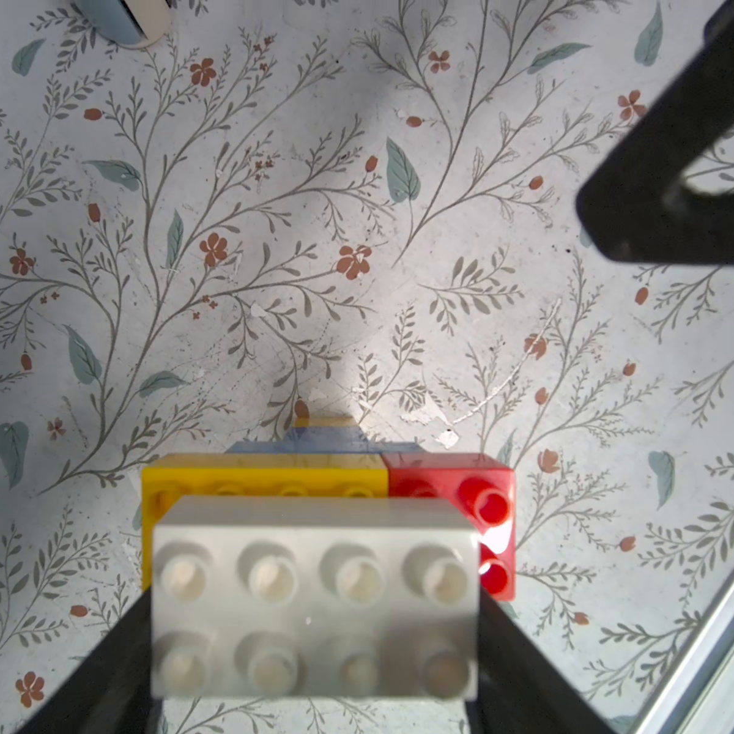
### In the gripper's frame of reference, is the white oblong lego brick @ (435, 574) up or down from the jaws' axis, and how much? In centimetres, please. Digits only. Use signs: + is up.
+2.0

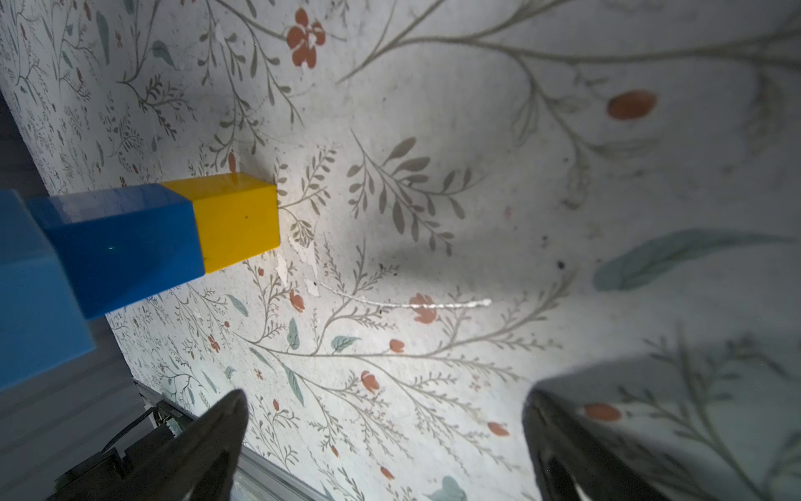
### In the gripper's frame of reference, is the yellow brick @ (235, 202) up or down from the jaws' axis, and how much? In centimetres, please. Digits only. Positive means up.
+4.8

